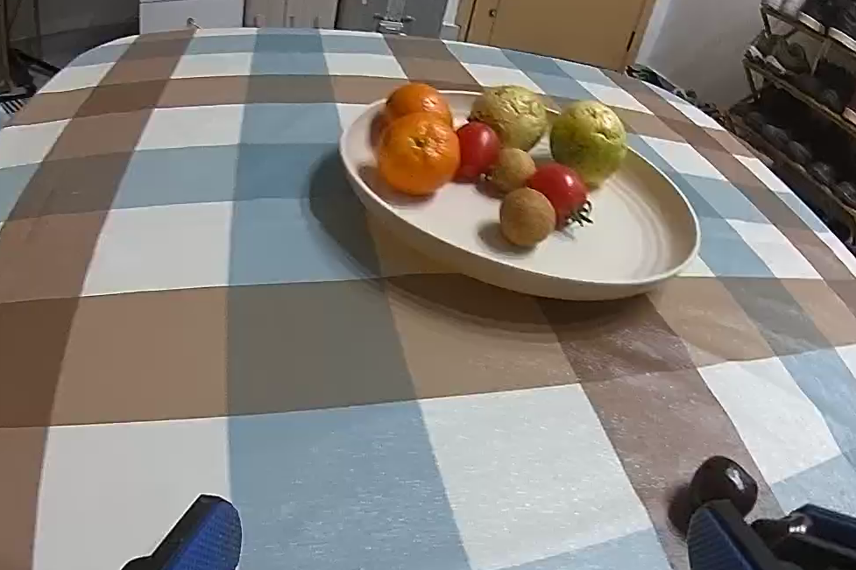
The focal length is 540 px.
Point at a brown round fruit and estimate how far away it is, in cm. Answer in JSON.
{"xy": [528, 216], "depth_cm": 27.3}
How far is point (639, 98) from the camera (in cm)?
59.2
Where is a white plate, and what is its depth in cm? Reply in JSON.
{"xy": [640, 240], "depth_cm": 32.2}
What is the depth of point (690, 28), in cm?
233.2
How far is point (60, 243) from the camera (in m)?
0.22
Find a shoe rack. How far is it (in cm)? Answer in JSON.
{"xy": [825, 197], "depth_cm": 147.7}
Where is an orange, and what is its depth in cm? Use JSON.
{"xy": [416, 158], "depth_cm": 27.7}
